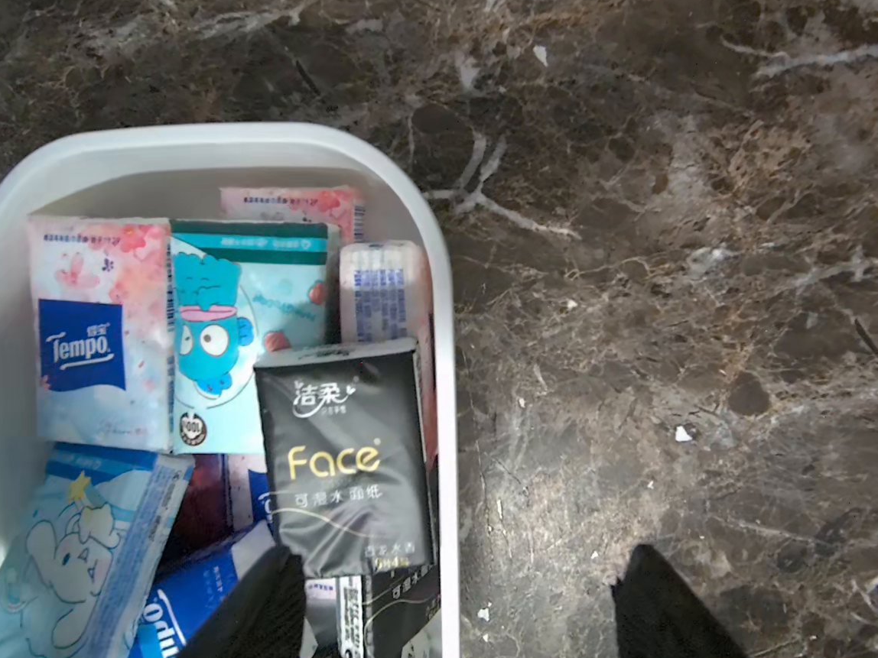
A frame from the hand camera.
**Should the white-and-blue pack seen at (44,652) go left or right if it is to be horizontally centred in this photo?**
right

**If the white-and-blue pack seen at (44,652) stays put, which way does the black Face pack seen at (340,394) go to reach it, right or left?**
left

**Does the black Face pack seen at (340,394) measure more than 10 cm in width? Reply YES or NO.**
NO

